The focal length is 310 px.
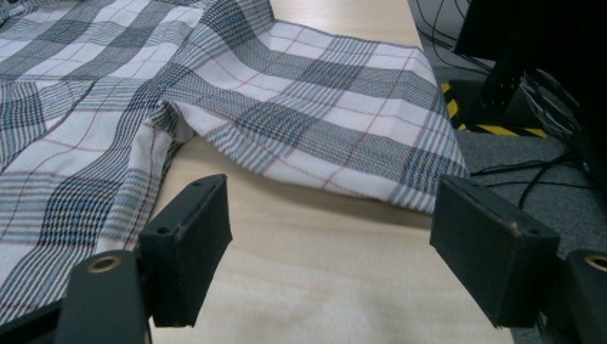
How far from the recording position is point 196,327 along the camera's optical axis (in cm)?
11.9

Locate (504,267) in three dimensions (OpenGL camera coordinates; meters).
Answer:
(0.044, -0.021, -0.067)

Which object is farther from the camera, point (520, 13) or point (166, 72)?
point (520, 13)

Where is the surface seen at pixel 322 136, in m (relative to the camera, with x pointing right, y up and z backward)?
(0.011, 0.020, -0.177)

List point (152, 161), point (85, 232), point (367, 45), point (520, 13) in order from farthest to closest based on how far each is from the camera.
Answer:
point (520, 13)
point (367, 45)
point (152, 161)
point (85, 232)

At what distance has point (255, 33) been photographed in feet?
0.845

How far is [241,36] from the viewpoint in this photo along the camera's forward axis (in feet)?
0.799

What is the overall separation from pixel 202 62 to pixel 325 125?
3.98 inches

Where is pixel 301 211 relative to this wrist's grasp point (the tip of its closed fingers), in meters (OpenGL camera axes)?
(-0.010, -0.013, -0.041)

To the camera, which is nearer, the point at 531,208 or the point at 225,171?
the point at 225,171

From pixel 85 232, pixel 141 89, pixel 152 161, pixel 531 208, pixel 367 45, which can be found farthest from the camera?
pixel 531 208

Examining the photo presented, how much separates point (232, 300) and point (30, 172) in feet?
0.421

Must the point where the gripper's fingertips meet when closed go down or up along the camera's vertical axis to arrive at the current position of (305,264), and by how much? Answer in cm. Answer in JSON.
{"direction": "down", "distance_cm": 3.3}

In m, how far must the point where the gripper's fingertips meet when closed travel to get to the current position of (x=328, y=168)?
0.048

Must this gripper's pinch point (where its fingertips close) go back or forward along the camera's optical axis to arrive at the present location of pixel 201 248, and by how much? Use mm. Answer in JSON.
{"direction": "back", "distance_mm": 36}

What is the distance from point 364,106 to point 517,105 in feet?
4.550

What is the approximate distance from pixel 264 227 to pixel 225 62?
138 mm

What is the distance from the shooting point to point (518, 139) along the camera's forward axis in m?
1.141

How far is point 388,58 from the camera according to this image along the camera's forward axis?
241mm

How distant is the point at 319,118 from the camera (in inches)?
7.67

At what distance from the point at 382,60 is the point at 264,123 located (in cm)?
11.8

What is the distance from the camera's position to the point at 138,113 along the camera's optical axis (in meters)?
0.190

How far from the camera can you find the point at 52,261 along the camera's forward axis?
0.446 ft

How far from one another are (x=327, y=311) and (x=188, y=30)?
10.16 inches

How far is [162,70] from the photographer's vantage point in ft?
0.717

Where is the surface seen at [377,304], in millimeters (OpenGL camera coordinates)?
(29, -52, -123)
